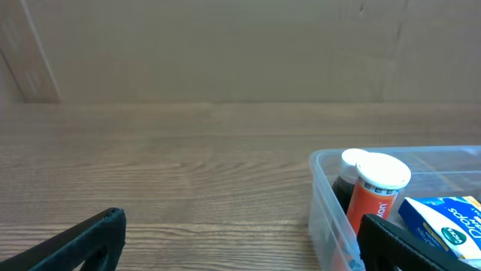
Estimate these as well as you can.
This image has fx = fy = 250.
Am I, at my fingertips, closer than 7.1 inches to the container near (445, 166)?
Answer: no
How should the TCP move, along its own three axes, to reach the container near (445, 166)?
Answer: 8.9 inches right; 3.0 inches down; 6.2 inches forward
